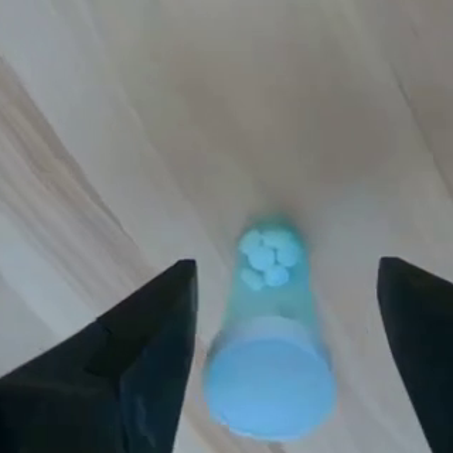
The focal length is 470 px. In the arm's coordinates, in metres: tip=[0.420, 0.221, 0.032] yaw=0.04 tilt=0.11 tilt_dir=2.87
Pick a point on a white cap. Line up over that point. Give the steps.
White cap: pixel (269, 382)
Spot straight below the gripper: (297, 284)
Error right in the image ≈ -0.004 m
Error up in the image ≈ -0.010 m
Image right, in the arm's axes = (cos(yaw), sin(yaw)) = (cos(0.04), sin(0.04)) = (0.999, 0.040)
Image up, in the arm's axes = (-sin(yaw), cos(yaw)) = (-0.040, 0.999)
Move = error right × image right + error up × image up = -0.004 × (0.999, 0.040) + (-0.010) × (-0.040, 0.999) = (-0.004, -0.010) m
Goal = tip + move = (0.420, 0.221) + (-0.004, -0.010) = (0.416, 0.211) m
Distance to move = √((-0.004)² + (-0.010)²) = 0.011 m
Already lined up (within 0.02 m)? 0.011 < 0.02, so yes
